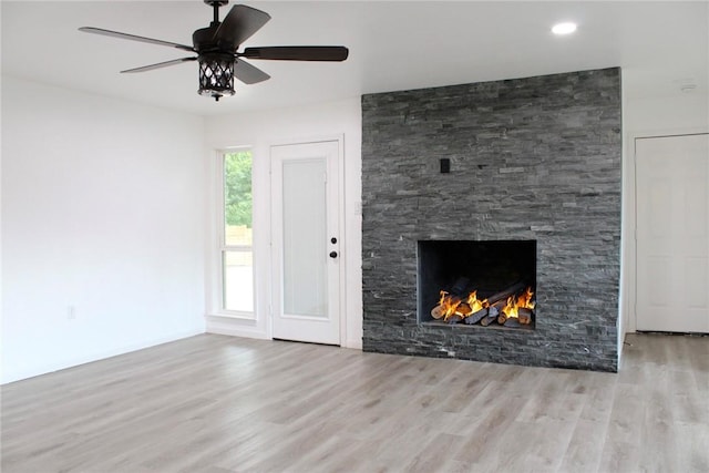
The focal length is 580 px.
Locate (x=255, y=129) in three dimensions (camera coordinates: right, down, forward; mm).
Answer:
(-1039, -1126, 6082)

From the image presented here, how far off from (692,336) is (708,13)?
3740 millimetres

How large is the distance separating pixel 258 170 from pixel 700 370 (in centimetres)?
439

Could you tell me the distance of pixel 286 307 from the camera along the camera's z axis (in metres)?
5.99

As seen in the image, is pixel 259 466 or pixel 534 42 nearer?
pixel 259 466

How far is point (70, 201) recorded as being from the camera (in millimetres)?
4992

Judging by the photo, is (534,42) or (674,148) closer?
(534,42)

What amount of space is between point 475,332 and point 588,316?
935 mm

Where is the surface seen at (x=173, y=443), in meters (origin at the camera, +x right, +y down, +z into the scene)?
(-1.00, 1.15, 3.22)

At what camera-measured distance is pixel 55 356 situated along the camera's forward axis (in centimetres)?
488

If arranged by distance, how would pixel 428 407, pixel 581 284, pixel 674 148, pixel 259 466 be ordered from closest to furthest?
pixel 259 466 < pixel 428 407 < pixel 581 284 < pixel 674 148

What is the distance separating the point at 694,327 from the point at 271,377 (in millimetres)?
4309

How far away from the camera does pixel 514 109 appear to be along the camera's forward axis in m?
4.81

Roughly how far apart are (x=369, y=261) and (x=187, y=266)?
2097 mm

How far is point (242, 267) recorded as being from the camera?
639 cm

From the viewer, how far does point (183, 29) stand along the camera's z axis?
11.4ft

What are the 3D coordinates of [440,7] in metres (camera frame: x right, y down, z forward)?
(0.47, -1.24, 3.15)

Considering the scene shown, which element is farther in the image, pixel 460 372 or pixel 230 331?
pixel 230 331

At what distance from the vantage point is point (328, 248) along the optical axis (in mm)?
5742

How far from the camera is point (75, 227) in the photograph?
5043 mm

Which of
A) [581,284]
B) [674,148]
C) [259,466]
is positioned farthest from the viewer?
[674,148]

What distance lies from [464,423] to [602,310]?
1773 millimetres

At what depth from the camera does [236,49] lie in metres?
2.88
